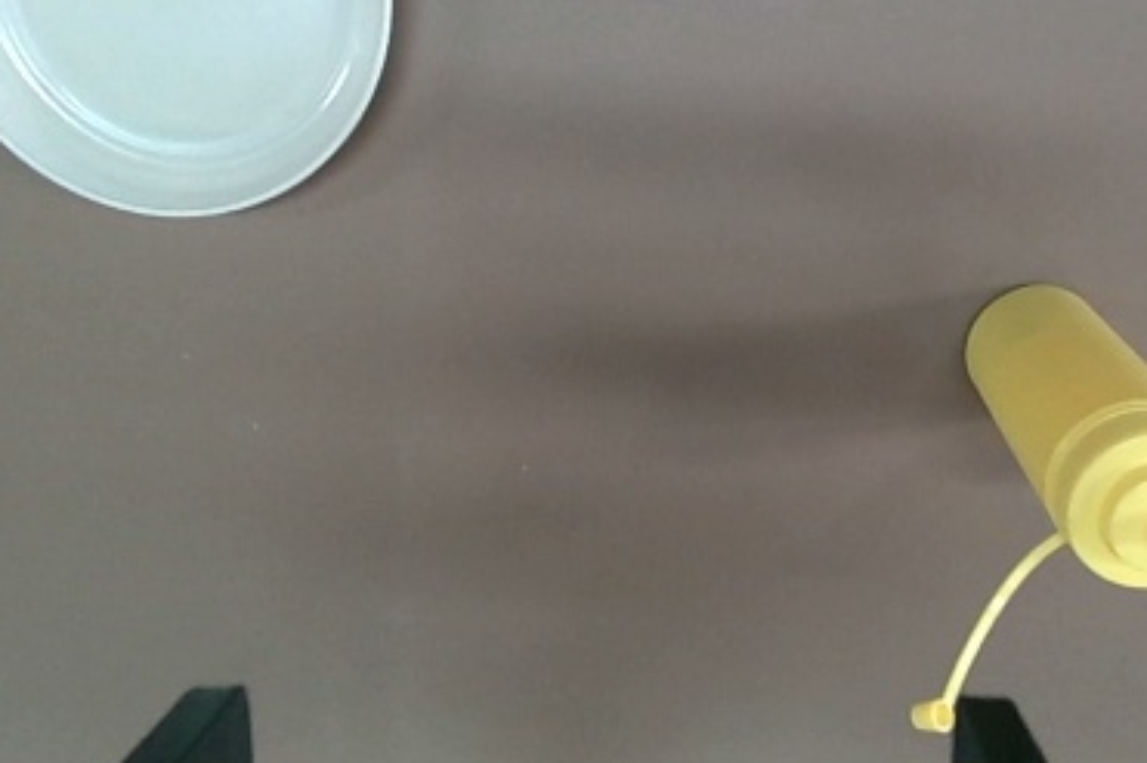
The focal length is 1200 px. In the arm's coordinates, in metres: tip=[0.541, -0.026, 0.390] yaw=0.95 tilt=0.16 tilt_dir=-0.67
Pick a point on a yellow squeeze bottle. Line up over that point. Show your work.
Yellow squeeze bottle: at (1139, 486)
Where the gripper would land: (663, 187)
Gap right in the image: about 0.161 m
Gap up in the image: about -0.072 m
Image right, in the arm's axes = (cos(yaw), sin(yaw)) = (cos(0.95), sin(0.95)) = (0.582, 0.813)
Image up, in the arm's axes = (-sin(yaw), cos(yaw)) = (-0.813, 0.582)
Move = gap right * image right + gap up * image up = 0.161 * (0.582, 0.813) + (-0.072) * (-0.813, 0.582) = (0.152, 0.089) m
Goal = tip + move = (0.541, -0.026) + (0.152, 0.089) = (0.693, 0.063) m
Length of the move = sqrt(0.152^2 + 0.089^2) = 0.176 m
Lined up before moving (within 0.02 m)? 0.176 >= 0.02, so no
